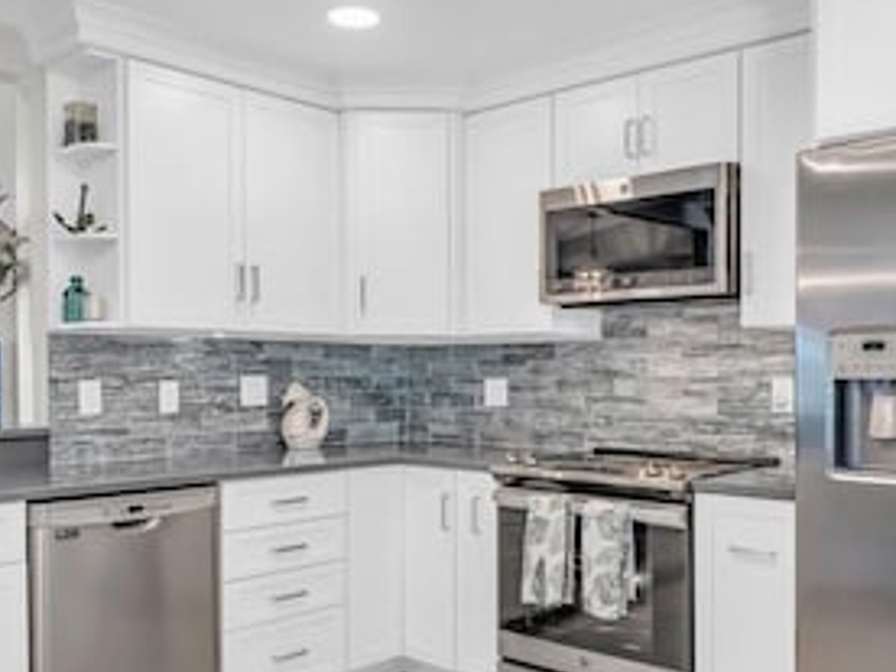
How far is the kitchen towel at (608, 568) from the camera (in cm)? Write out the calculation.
Opposite edges: (607, 501), (609, 622)
True size ≈ 38.2 cm
Size in the image = √((609 - 607)² + (622 - 501)²) = 121 px
Focal length ≈ 950 px
Distance from the camera = focal length · true size / size in the image = 950 · 38.2 / 121 = 299.9 cm
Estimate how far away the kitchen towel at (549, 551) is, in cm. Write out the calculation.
Opposite edges: (550, 494), (545, 609)
True size ≈ 38.2 cm
Size in the image = √((550 - 545)² + (609 - 494)²) = 115 px
Distance from the camera = focal length · true size / size in the image = 950 · 38.2 / 115 = 315.6 cm
